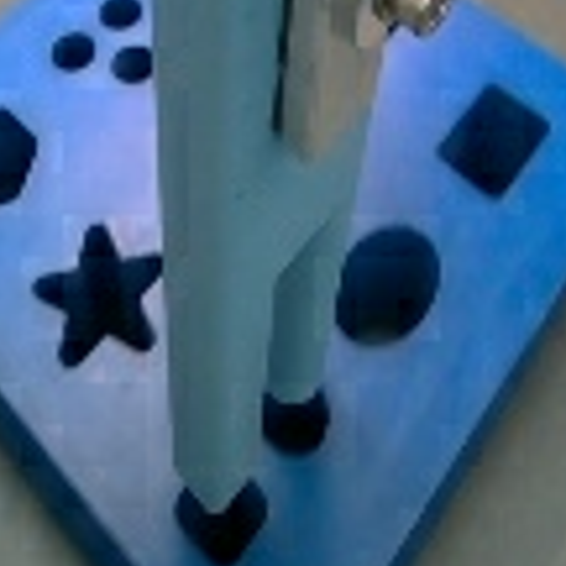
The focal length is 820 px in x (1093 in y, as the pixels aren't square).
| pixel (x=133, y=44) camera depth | 33.4 centimeters |
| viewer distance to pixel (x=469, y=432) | 26.3 centimeters |
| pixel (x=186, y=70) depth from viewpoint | 13.2 centimeters |
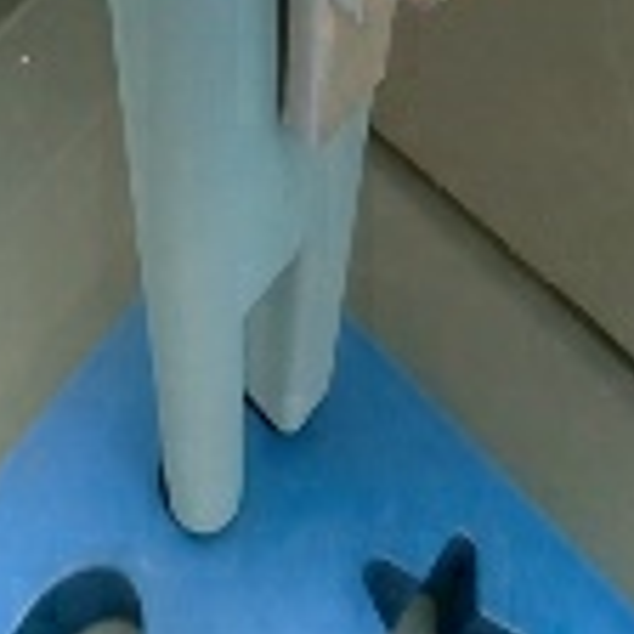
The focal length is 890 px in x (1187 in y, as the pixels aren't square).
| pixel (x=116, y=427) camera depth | 25.3 centimeters |
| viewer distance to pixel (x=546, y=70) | 32.0 centimeters |
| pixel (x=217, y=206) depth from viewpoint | 15.0 centimeters |
